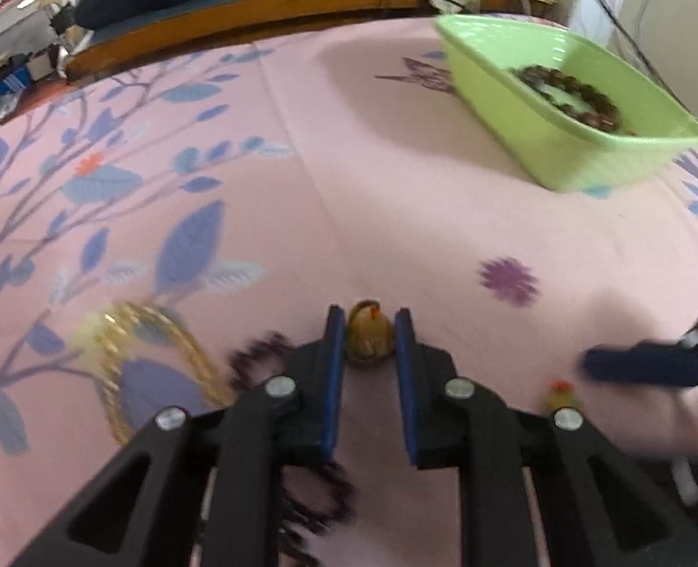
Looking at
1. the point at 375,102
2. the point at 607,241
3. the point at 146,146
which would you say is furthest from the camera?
the point at 375,102

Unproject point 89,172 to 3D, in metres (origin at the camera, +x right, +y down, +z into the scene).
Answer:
(-0.170, -0.065, 0.178)

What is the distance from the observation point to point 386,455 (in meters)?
0.106

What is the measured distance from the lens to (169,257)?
0.474 feet

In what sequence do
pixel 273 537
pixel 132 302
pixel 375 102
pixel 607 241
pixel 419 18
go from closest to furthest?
pixel 273 537, pixel 132 302, pixel 607 241, pixel 375 102, pixel 419 18

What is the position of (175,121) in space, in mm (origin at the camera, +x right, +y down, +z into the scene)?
(-121, -106, 205)

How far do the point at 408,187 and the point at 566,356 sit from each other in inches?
4.24

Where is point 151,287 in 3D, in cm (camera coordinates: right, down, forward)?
(-8.4, 0.4, 13.6)

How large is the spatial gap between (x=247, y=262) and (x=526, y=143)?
0.501 ft

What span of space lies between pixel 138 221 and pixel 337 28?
0.962ft

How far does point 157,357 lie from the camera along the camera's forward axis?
12.0 centimetres

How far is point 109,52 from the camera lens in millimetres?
250

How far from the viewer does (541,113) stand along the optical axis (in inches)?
5.17

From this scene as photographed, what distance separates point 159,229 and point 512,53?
0.285 meters

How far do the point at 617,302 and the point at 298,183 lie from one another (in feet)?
0.546

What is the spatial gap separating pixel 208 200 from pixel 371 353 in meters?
0.109

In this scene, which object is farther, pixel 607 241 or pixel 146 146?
pixel 146 146

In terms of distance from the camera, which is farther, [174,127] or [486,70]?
[174,127]

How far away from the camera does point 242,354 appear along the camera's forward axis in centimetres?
12.2

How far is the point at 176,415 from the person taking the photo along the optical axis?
0.231 ft

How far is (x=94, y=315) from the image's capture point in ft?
0.417

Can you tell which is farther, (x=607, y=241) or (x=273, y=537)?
(x=607, y=241)

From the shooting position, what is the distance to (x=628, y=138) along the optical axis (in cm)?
11.5
